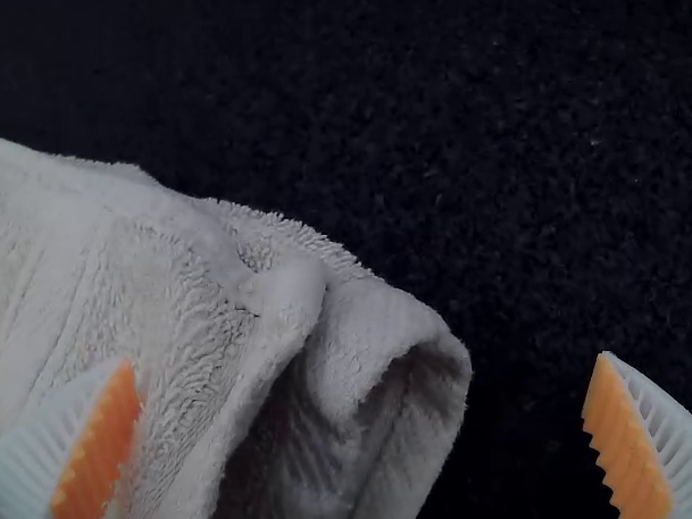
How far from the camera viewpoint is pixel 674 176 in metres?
0.118

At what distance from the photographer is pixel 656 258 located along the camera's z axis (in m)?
0.115

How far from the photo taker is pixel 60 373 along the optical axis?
0.131 meters

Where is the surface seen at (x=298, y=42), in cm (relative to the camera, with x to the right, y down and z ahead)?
(-1.3, -6.0, 16.3)

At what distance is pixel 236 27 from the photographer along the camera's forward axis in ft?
0.570

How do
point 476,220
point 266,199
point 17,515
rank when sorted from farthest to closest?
1. point 266,199
2. point 476,220
3. point 17,515

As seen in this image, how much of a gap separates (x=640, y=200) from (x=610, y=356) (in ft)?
0.116

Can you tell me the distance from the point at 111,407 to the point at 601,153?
0.114 m

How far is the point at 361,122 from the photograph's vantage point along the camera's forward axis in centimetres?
14.9

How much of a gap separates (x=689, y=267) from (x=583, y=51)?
5.7cm

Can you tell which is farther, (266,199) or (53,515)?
(266,199)

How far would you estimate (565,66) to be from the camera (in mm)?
134

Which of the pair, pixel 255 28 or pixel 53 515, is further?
pixel 255 28

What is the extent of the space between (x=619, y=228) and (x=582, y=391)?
0.113 feet

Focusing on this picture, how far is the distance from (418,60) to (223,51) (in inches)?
2.38

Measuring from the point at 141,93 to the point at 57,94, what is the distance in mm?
47

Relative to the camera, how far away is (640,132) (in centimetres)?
12.3

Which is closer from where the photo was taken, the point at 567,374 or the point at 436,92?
the point at 567,374

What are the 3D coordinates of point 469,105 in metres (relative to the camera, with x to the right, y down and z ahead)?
(0.029, -0.036, 0.140)

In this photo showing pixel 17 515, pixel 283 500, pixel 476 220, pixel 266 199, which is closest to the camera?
pixel 17 515

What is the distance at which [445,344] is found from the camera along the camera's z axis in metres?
0.116

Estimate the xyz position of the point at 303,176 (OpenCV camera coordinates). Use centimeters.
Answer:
(-1.0, -2.0, 15.0)

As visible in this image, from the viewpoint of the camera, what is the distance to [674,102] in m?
0.122
